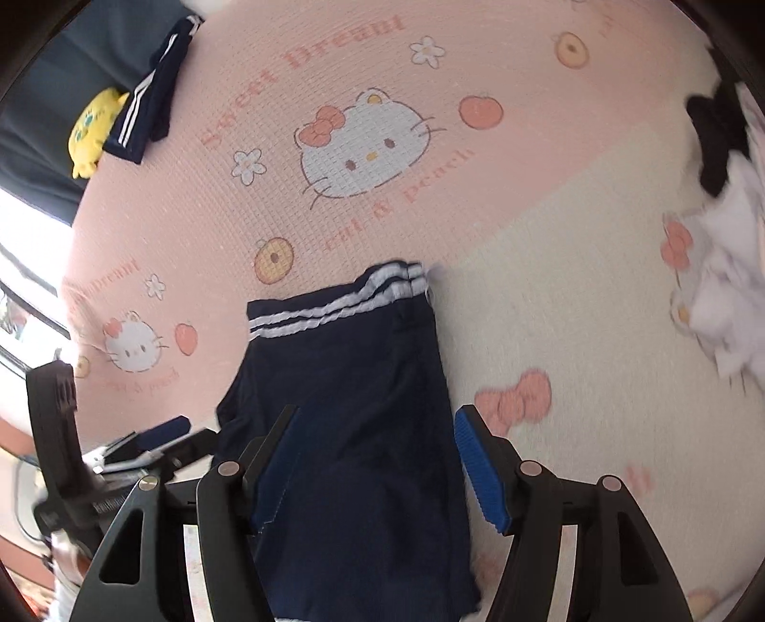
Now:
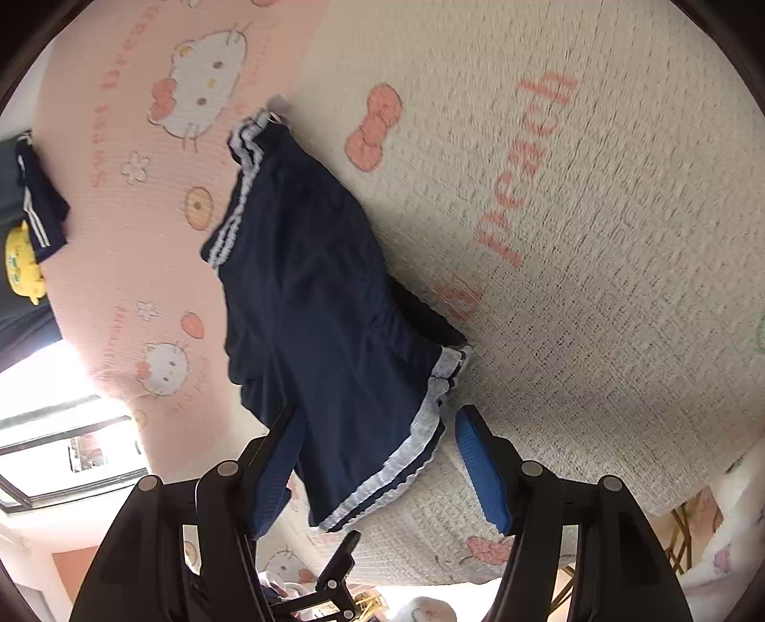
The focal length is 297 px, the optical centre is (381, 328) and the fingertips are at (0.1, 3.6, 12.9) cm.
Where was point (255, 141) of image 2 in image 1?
[398, 299]
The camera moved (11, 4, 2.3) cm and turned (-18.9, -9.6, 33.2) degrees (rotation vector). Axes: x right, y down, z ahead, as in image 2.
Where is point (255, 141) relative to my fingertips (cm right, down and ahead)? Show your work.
Same point in image 1: (398, 299)
Lens distortion: too large to triangulate
Depth by eye ≈ 19.2 cm
Right of the camera ≈ -10.5 cm
Down from the camera ≈ -15.4 cm
Offset = (right, down, depth) − fingertips = (-10.5, -15.4, 19.2) − (0.1, 3.6, 12.9) = (-10.6, -19.0, 6.3) cm
Would the fingertips close on that exact spot? no
